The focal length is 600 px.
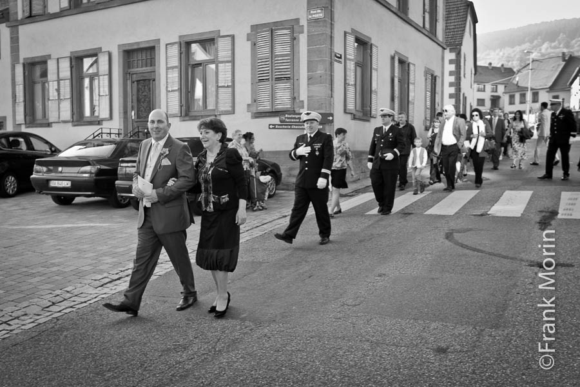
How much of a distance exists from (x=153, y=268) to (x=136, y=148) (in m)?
8.37

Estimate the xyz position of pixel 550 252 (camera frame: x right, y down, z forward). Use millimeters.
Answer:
(2985, 675, 6918)

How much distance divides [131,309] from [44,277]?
81.8 inches

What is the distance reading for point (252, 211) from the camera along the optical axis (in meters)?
11.6

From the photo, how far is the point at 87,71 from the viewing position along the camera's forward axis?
19938 millimetres

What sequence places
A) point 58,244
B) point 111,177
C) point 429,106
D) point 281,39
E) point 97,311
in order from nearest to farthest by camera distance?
point 97,311 → point 58,244 → point 111,177 → point 281,39 → point 429,106

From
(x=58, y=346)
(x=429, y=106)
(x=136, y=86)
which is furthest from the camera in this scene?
(x=429, y=106)

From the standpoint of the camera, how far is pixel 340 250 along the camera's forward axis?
765 centimetres

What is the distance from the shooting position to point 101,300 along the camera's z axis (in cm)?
582

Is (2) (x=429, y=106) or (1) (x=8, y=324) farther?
(2) (x=429, y=106)

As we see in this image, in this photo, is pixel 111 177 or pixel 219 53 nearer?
pixel 111 177

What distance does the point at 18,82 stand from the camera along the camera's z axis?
21.2m

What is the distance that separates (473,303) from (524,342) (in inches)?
38.4

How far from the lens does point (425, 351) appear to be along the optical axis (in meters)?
4.02

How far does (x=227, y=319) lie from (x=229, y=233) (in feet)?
2.36

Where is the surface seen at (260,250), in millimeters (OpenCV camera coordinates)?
(-395, 751, 7953)

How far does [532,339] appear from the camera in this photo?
13.6 feet

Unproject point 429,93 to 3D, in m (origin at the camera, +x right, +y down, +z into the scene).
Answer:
(5.71, -4.07, 24.72)

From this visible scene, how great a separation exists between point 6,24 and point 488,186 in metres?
17.4

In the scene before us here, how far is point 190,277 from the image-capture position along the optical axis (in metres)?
5.43

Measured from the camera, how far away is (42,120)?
21062 mm

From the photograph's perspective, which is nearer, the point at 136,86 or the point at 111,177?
the point at 111,177

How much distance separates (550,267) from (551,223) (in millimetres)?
2811
